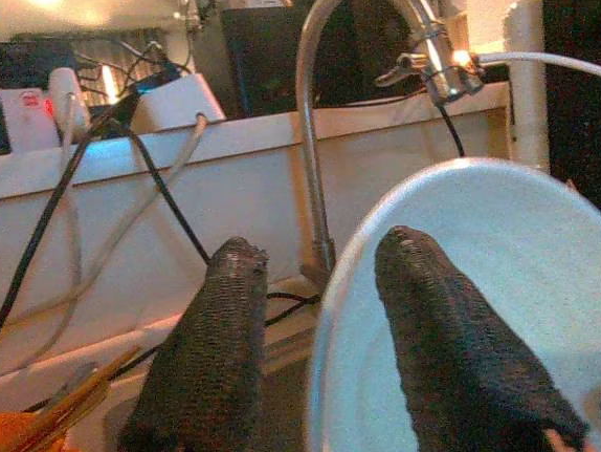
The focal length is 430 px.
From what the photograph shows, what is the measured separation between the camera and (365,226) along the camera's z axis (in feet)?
0.455

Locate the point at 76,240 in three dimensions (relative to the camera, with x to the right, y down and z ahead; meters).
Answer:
(-0.215, 0.014, 0.402)

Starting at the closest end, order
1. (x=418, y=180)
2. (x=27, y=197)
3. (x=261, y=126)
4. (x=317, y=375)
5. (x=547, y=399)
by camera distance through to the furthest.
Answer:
1. (x=547, y=399)
2. (x=317, y=375)
3. (x=418, y=180)
4. (x=27, y=197)
5. (x=261, y=126)

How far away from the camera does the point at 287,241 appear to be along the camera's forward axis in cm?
51.2

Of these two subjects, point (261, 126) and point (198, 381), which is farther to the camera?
point (261, 126)

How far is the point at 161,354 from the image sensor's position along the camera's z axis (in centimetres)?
6.7

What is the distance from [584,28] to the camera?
0.478m

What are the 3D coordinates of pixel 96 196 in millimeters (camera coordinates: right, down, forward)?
(-199, -28, 408)

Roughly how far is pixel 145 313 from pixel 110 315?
34mm

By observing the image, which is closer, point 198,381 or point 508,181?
point 198,381

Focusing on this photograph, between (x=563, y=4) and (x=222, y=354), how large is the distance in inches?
23.49

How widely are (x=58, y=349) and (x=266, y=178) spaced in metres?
0.279

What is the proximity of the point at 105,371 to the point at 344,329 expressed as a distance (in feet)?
0.729

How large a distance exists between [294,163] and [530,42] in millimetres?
332

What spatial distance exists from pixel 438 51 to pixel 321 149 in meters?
0.251

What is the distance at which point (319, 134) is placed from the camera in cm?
50.0

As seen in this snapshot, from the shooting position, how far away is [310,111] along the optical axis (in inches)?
17.64

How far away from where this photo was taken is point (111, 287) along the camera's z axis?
429 mm

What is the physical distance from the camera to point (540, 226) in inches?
6.80

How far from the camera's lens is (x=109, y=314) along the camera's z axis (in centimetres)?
43.3

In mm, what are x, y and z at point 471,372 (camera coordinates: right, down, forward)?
(24, 21, 61)

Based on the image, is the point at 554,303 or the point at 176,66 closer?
the point at 554,303

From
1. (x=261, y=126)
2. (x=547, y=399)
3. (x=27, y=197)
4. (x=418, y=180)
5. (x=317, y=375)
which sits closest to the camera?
(x=547, y=399)
